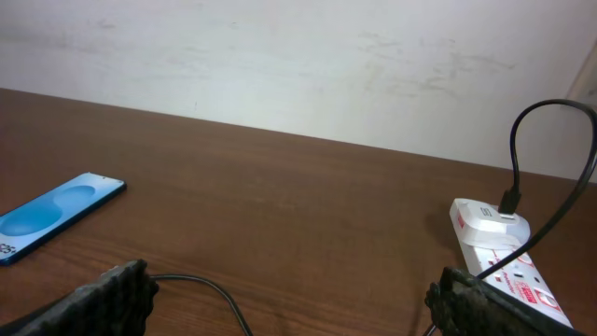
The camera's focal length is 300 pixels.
Is the phone leftward or rightward of the gripper?
Left.
find the forward offset of the phone from the fingertips along the gripper's pointing direction
8.6 inches.
